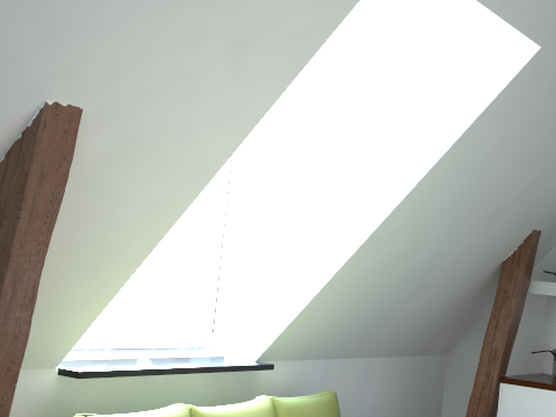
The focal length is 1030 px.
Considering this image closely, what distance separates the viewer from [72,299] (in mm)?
3909

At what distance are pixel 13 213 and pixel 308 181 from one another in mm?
2474

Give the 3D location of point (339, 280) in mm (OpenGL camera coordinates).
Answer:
(318, -371, -5294)

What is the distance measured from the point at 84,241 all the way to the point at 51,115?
0.73 meters

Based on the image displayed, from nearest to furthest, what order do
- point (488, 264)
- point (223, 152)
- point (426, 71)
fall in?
1. point (223, 152)
2. point (426, 71)
3. point (488, 264)

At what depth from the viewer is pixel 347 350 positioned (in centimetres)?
612

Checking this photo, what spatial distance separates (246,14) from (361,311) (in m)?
2.84

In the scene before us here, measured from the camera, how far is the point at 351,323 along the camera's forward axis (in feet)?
19.1

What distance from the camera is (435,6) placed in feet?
13.9

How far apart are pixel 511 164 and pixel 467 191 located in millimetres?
313

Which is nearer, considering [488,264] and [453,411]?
[488,264]

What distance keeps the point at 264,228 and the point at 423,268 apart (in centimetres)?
103

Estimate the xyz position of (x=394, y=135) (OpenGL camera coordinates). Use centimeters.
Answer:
(58, 36, -510)

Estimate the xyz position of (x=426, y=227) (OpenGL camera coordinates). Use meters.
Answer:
(0.79, -0.10, -5.47)

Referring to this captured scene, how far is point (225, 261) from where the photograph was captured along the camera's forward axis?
17.9ft

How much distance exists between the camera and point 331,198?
525cm

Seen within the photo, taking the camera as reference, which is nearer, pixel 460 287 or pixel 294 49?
pixel 294 49

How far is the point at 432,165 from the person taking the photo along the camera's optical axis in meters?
4.96

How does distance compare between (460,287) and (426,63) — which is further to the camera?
(460,287)

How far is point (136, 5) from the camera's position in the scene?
2.97m

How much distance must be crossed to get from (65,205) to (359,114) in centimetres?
213

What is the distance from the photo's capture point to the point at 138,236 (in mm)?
3866

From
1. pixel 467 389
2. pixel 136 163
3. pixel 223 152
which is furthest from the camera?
pixel 467 389
